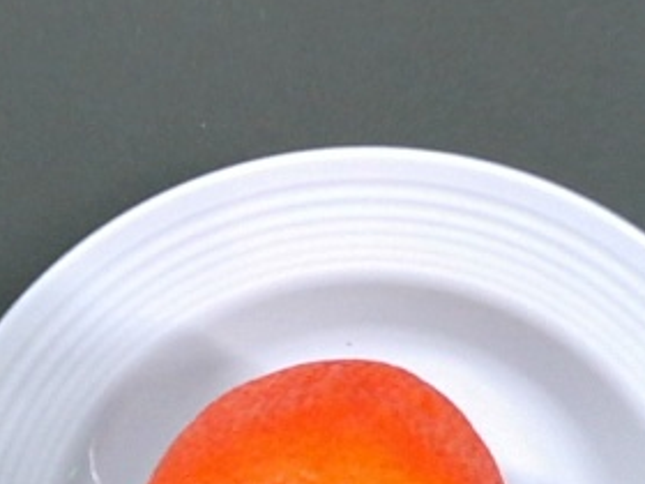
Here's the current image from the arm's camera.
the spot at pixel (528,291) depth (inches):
8.6
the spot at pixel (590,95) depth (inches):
9.2
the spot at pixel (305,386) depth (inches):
5.9
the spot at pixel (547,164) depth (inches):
9.3
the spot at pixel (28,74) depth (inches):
9.7
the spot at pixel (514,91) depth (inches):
9.3
